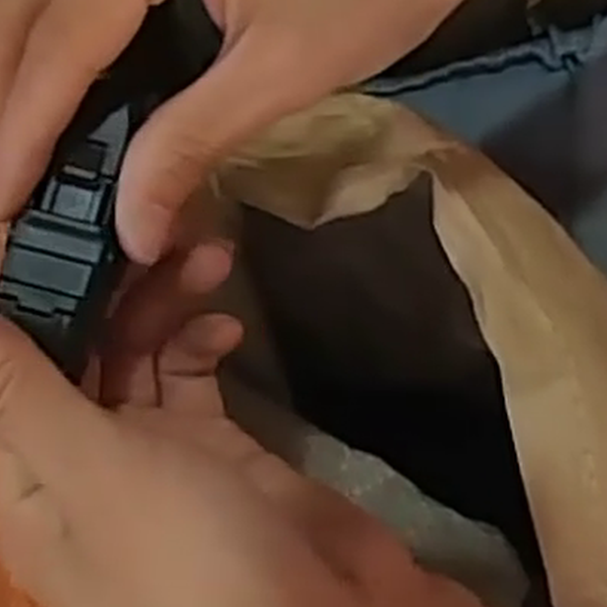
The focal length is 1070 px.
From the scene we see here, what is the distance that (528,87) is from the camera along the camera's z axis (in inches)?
17.50

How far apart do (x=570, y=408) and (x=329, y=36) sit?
134 mm

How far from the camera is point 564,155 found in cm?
43.5

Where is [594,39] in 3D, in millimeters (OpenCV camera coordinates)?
(120, -109, 442)

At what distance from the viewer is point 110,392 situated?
0.255m

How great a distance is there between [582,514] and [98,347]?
13.1 cm

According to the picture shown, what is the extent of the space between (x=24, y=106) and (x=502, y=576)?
0.241 meters

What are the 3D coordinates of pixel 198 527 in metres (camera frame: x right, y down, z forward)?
(-0.019, 0.039, 0.198)

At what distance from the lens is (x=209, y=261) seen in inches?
9.52

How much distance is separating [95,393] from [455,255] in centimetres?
11.5

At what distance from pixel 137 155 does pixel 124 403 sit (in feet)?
0.216

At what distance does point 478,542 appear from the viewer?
38.9 centimetres

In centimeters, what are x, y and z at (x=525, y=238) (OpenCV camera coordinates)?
(6.6, -2.0, 32.5)

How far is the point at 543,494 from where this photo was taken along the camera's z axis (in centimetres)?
29.0

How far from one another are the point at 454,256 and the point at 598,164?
146 millimetres

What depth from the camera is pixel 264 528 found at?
0.674 ft

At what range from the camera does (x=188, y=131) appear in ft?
0.706

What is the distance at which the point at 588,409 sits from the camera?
11.64 inches
